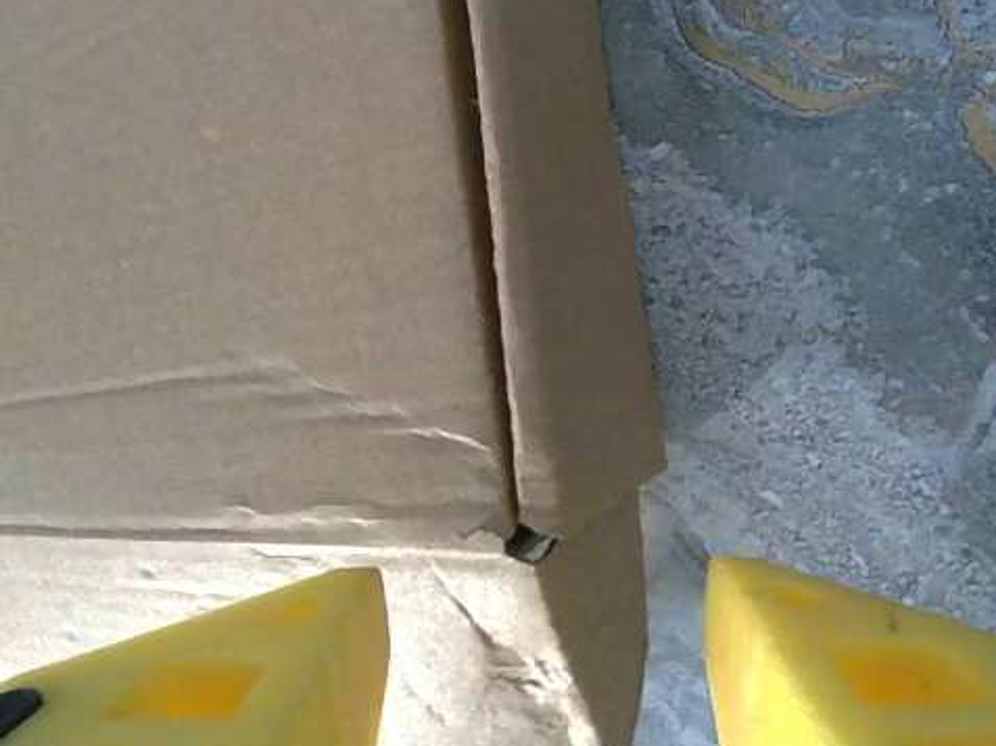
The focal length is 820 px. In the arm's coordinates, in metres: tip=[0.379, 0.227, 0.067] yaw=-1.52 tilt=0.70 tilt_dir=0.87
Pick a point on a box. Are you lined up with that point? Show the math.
Box: at (182, 210)
Spot straight below the gripper: (586, 577)
Gap right in the picture ≈ -0.067 m
Gap up in the picture ≈ 0.050 m
Picture right, in the arm's axes = (cos(yaw), sin(yaw)) = (cos(-1.52), sin(-1.52)) = (0.051, -0.999)
Picture up, in the arm's axes = (-sin(yaw), cos(yaw)) = (0.999, 0.051)
Move = gap right × picture right + gap up × picture up = -0.067 × (0.051, -0.999) + 0.050 × (0.999, 0.051) = (0.047, 0.069) m
New position = tip + move = (0.379, 0.227) + (0.047, 0.069) = (0.426, 0.296) m
Length of the move = √(0.047² + 0.069²) = 0.083 m
Lined up (within 0.02 m)? 0.083 ≥ 0.02, so no
